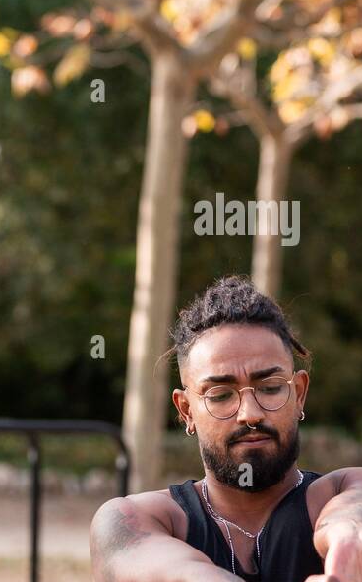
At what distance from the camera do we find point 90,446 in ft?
61.2

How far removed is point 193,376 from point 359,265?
20.7 meters

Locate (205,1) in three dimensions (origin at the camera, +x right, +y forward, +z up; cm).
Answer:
(14, 1054, 170)

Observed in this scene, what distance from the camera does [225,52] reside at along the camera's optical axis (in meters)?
9.37

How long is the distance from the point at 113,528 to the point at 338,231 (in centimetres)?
2001

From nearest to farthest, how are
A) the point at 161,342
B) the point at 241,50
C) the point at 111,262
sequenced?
the point at 161,342 → the point at 241,50 → the point at 111,262

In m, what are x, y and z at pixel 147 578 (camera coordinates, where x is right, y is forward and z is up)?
(-0.05, 2.47, -0.39)

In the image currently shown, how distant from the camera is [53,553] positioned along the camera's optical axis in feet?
49.0

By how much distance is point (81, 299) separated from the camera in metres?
21.0

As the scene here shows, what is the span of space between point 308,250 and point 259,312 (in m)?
19.1

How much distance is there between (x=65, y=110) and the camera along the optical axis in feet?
66.0

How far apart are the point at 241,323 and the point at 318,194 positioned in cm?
1914

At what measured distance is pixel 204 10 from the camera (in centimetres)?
1060

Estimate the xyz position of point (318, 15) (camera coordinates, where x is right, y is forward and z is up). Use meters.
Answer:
(0.76, 9.86, 1.52)

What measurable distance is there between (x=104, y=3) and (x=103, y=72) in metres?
11.5

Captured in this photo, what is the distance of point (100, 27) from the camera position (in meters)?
17.4

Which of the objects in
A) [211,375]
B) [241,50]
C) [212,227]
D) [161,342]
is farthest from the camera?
[212,227]

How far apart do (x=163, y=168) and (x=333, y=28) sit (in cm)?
240

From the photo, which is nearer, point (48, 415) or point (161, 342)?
point (161, 342)

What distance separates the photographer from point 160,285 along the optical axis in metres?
9.40

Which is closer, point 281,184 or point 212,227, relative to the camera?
point 281,184

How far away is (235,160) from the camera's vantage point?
21.3 metres

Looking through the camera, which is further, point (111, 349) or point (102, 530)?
point (111, 349)
